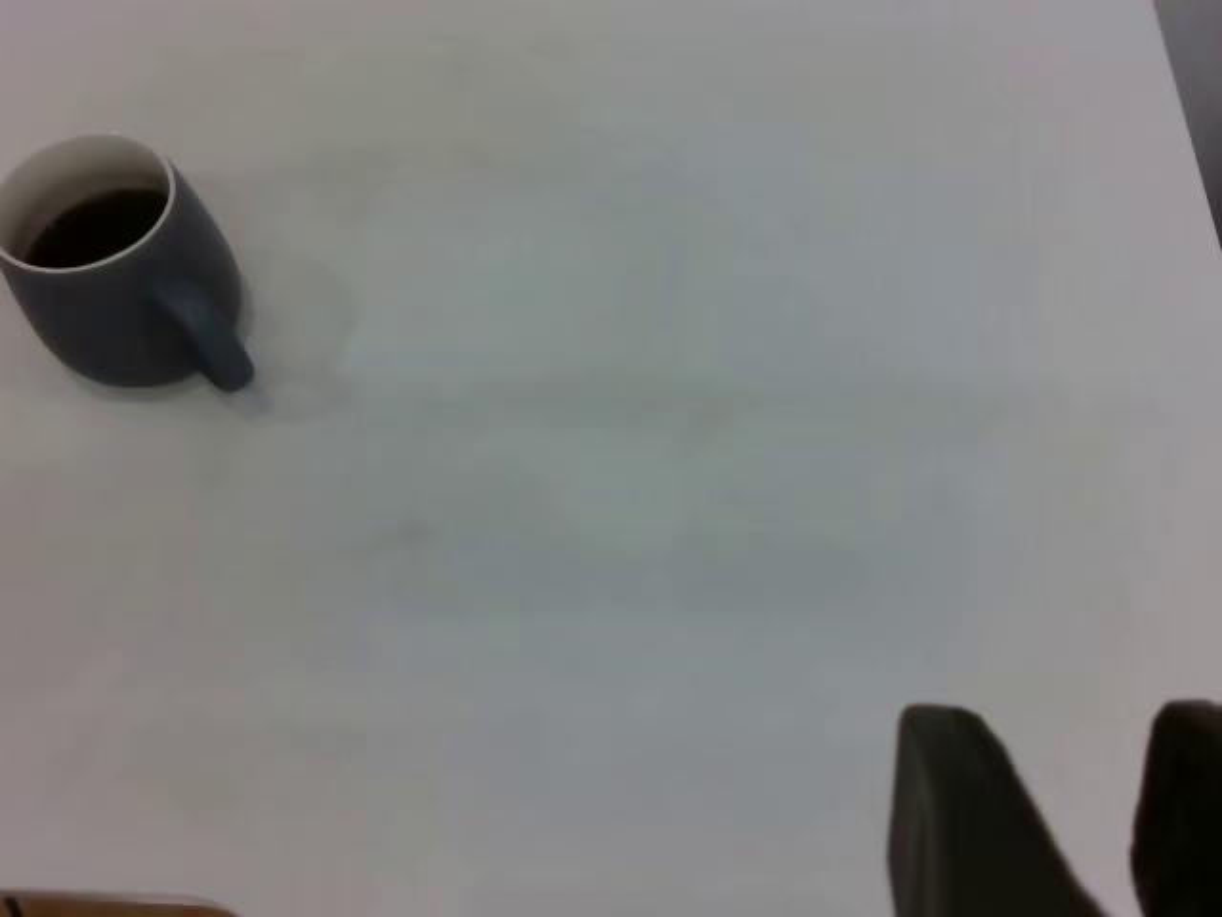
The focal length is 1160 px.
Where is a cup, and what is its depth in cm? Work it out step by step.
Position in the image: (115, 285)
Edge pixels: (37, 332), (215, 223)
Apparent span = √((215 − 37)² + (332 − 223)²) = 209 px
Actual span ≈ 9.2 cm
Depth = focal length × actual span / apparent span = 1160 × 9.2 / 209 = 51.1 cm
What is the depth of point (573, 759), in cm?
47.0
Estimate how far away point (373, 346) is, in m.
0.569
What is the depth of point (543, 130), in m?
0.642
